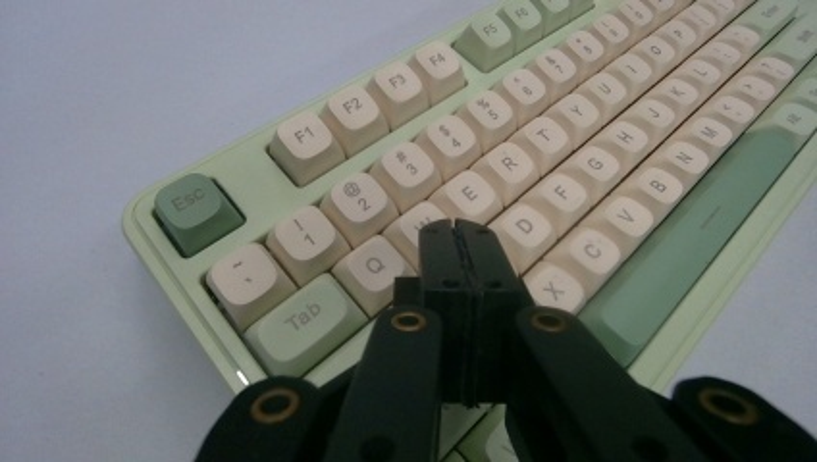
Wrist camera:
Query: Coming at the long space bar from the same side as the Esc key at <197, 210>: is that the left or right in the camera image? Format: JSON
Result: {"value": "left"}
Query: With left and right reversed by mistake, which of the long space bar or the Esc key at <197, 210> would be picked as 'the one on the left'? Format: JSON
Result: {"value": "the long space bar"}
